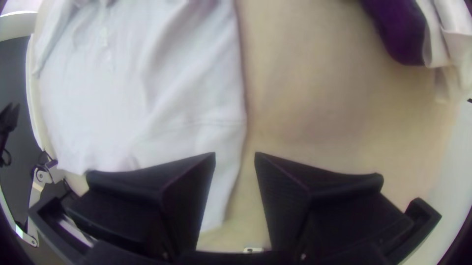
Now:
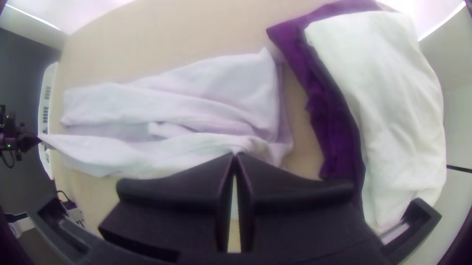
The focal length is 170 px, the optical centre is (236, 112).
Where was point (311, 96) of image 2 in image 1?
out of view
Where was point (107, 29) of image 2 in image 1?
out of view
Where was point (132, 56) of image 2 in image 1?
out of view
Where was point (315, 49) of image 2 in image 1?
out of view
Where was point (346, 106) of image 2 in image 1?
out of view
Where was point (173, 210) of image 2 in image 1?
on the gripper
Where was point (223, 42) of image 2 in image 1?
out of view
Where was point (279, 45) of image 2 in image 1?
out of view
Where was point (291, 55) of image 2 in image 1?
out of view
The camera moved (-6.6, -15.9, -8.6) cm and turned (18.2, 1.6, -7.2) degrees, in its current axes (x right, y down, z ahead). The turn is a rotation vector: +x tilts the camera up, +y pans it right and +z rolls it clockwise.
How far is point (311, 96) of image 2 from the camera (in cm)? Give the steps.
Same point in image 1: out of view, so can't triangulate
Estimated depth: about 19.1 cm
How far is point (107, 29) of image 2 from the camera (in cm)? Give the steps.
Same point in image 1: out of view, so can't triangulate
Estimated depth: about 32.0 cm
